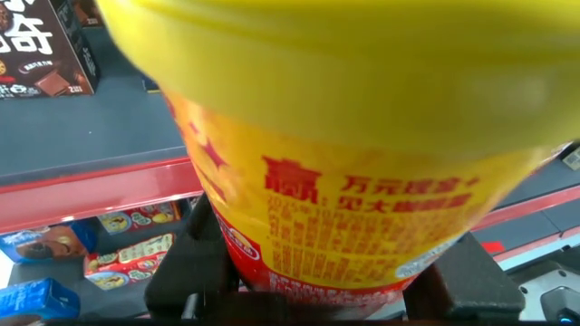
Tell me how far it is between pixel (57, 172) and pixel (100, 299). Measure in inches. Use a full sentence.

The real-world distance between pixel (57, 172) and pixel (100, 299) is approximately 14.8 inches.

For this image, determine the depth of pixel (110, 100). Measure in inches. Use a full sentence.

The camera is separated from pixel (110, 100) by 12.3 inches.

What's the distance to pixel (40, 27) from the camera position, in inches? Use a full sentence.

Pixel (40, 27) is at a depth of 10.1 inches.

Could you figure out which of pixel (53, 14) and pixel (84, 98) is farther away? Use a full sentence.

Of pixel (53, 14) and pixel (84, 98), the one farther from the camera is pixel (84, 98).

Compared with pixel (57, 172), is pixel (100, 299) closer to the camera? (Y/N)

N

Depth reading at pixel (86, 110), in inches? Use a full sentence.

The distance from the camera to pixel (86, 110) is 11.8 inches.

